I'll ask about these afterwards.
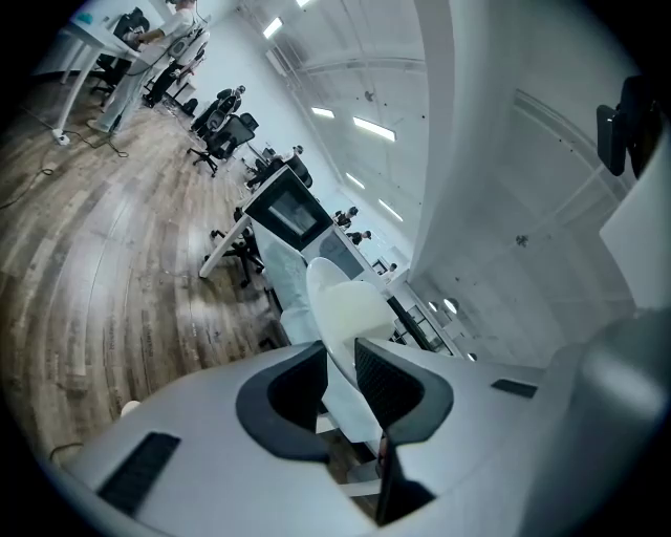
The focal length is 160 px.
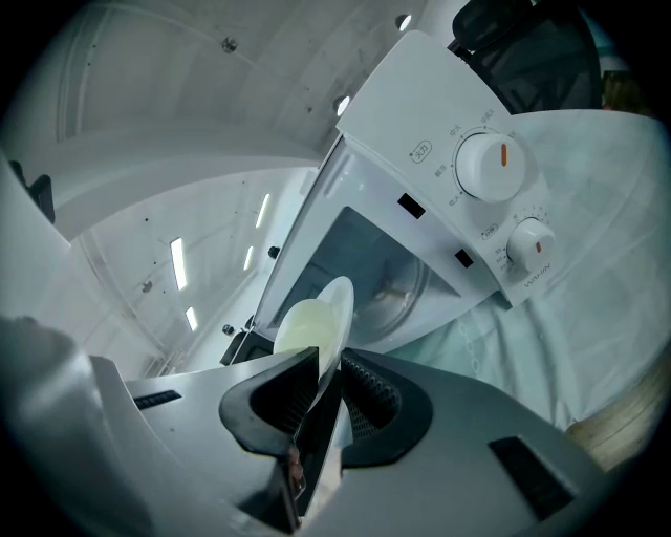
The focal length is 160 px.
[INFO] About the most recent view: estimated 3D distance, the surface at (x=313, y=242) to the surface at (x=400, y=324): 18.4 cm.
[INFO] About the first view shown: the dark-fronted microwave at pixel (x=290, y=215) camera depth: 64.9 cm.
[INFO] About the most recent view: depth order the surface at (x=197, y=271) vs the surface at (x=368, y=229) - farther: The surface at (x=197, y=271).
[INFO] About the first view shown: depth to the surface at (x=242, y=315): 110.1 cm.
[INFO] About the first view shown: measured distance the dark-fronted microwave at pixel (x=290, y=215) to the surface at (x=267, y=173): 90.9 cm.
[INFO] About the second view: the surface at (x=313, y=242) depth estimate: 15.5 cm.
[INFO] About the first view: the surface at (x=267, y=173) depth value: 121.3 cm.
